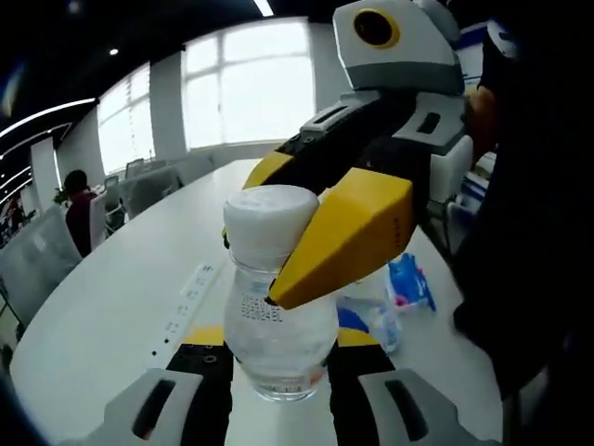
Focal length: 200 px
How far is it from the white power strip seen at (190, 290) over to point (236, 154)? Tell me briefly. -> Looks like 253 cm.
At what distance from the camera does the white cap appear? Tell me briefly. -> 5 cm from the camera.
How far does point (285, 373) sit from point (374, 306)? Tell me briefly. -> I'd say 30 cm.
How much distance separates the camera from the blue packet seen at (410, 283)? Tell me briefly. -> Depth: 32 cm.
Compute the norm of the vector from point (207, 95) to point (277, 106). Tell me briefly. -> 108 cm or so.
